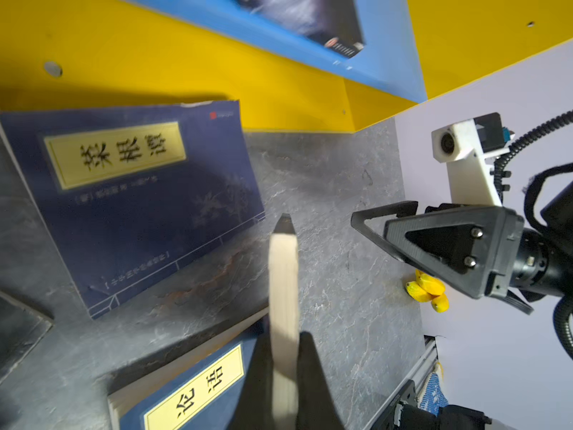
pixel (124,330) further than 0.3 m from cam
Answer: No
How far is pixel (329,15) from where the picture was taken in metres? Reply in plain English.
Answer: I'd say 0.164 m.
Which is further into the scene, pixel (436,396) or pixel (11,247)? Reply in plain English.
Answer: That would be pixel (436,396).
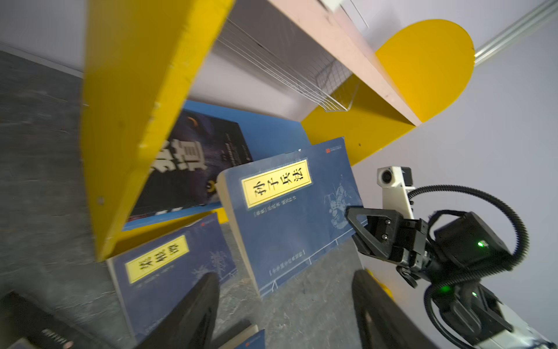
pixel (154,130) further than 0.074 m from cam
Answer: Yes
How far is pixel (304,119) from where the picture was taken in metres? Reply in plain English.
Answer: I'd say 0.627 m.
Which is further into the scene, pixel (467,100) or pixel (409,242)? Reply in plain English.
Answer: That would be pixel (467,100).
